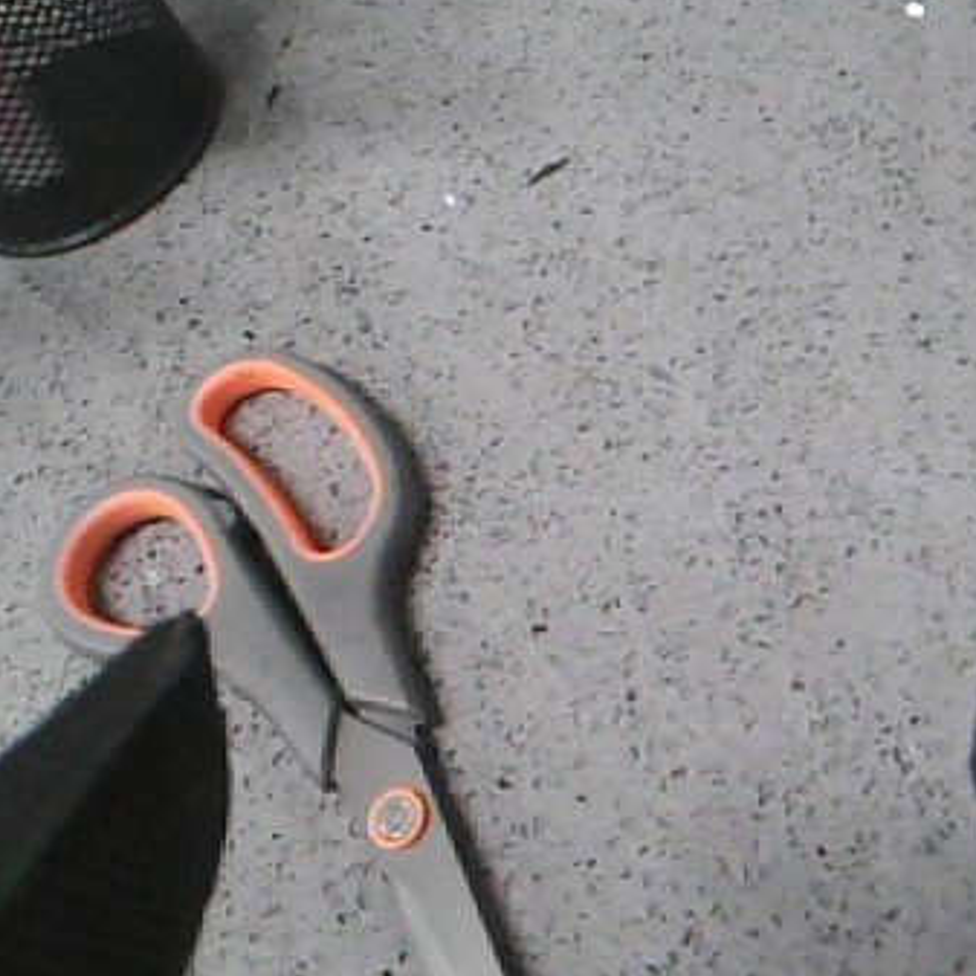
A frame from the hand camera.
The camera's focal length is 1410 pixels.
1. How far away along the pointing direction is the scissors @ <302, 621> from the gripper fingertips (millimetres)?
I'd say 148 mm.
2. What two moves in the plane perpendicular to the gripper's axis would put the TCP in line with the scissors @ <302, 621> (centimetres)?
Move the gripper 6.0 cm to the left and 8.5 cm down.
